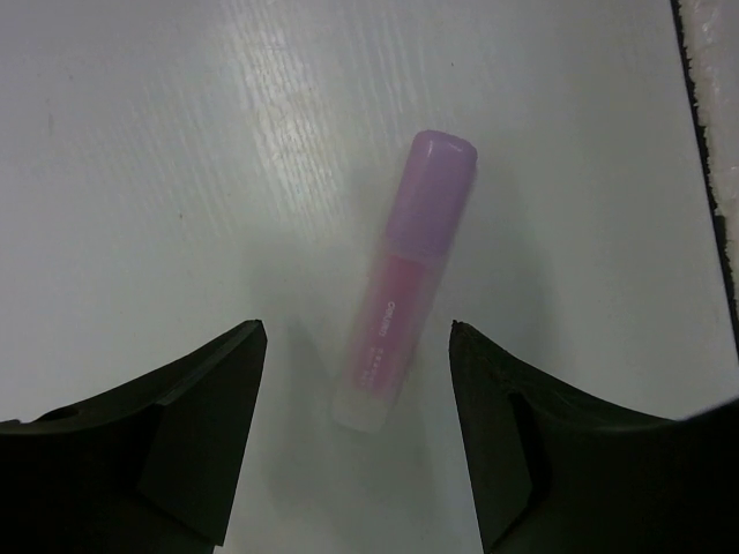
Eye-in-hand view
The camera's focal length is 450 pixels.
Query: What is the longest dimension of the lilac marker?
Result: 125 millimeters
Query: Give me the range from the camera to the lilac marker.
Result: 173 millimeters
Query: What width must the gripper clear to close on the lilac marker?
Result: 26 millimeters
